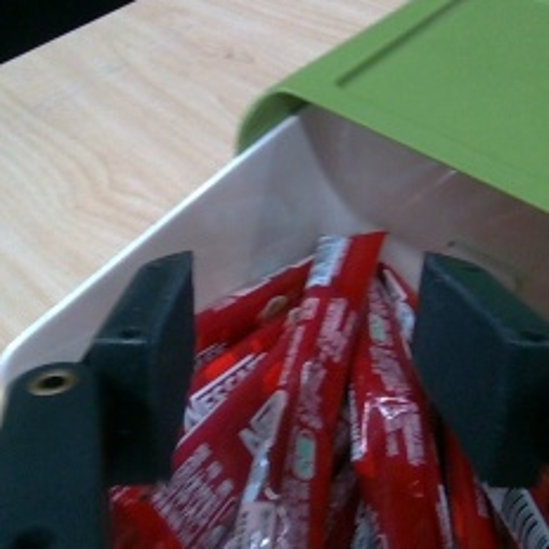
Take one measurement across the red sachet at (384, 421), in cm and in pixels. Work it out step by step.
Actual span ≈ 2.1 cm
Endpoints: (354, 426), (429, 416)
Span in the image = √((429 - 354)² + (426 - 416)²) = 76 px
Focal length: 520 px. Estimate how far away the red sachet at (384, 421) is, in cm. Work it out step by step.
Depth = focal length × actual span / span in the image = 520 × 2.1 / 76 = 14.4 cm
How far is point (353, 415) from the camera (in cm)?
14.6
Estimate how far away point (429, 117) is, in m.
0.143
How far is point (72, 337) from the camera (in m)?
0.130
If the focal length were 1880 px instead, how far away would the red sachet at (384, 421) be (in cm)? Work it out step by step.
Depth = focal length × actual span / span in the image = 1880 × 2.1 / 76 = 51.9 cm
